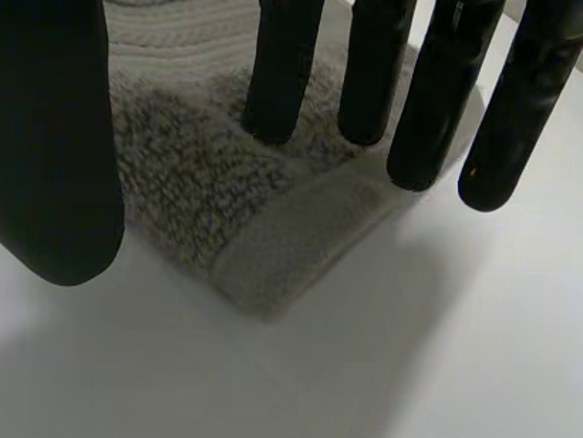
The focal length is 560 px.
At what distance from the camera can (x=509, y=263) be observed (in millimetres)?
339

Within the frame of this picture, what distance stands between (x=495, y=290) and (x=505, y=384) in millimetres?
58

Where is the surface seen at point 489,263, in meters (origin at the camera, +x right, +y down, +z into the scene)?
(0.119, 0.027, 0.334)

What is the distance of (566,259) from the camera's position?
0.36 meters

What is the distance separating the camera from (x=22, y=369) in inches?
8.64

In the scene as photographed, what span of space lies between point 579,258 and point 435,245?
0.11 m

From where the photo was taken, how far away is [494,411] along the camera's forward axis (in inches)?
10.73

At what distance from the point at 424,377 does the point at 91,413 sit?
0.506ft

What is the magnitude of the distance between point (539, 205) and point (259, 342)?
0.23 m

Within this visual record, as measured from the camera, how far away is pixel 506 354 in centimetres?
29.6

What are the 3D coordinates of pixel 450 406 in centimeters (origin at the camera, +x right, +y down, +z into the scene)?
(7.7, 9.1, 26.7)

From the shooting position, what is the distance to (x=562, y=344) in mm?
313

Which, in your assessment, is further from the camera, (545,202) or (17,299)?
(545,202)

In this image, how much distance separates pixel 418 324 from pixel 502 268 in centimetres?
7.9

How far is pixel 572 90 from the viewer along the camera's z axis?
50.9cm

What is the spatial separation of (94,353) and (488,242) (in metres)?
0.24

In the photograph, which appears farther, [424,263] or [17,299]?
[424,263]

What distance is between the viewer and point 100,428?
21.5 centimetres

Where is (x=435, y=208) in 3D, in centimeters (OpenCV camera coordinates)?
(8.9, -0.6, 34.7)

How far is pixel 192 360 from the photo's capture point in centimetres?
24.2
